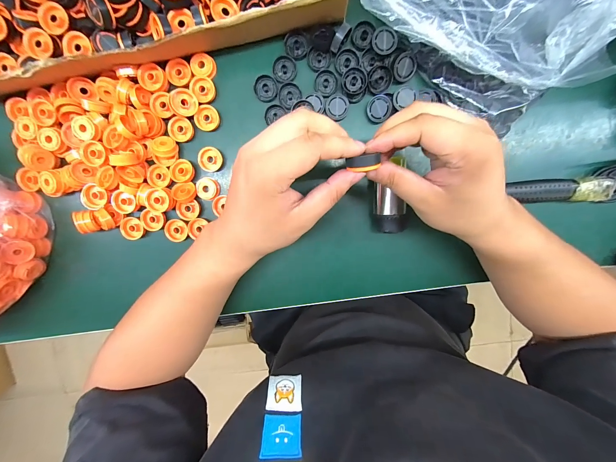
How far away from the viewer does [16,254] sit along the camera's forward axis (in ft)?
0.912

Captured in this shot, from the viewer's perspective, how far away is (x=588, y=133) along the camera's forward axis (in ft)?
0.935

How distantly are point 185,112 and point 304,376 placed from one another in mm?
315

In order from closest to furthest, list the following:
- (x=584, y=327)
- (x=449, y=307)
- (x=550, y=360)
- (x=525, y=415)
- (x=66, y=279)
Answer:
(x=525, y=415) → (x=584, y=327) → (x=550, y=360) → (x=66, y=279) → (x=449, y=307)

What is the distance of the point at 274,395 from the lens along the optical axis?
27.2 cm

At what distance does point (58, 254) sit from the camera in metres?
0.318

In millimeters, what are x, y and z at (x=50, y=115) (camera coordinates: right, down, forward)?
(-267, -120, 269)

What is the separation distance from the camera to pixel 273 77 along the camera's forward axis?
27.4cm

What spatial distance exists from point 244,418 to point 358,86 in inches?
13.73

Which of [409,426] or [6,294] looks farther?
[6,294]

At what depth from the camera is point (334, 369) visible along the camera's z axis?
29.0cm

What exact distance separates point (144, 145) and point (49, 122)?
0.097 metres

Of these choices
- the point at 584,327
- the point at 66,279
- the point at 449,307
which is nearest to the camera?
the point at 584,327

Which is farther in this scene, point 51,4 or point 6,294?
point 6,294

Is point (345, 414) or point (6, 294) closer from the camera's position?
point (345, 414)

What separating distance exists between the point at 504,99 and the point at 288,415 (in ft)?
1.242

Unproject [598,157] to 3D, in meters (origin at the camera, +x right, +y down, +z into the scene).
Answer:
(0.332, -0.084, 0.296)

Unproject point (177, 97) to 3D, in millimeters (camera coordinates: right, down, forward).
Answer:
(-133, -135, 263)

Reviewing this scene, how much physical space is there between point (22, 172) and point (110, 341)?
0.689 ft

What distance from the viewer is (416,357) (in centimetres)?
29.1

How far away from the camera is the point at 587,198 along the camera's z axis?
0.909 ft

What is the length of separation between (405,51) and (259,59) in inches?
5.85

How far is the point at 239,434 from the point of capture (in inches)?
9.22
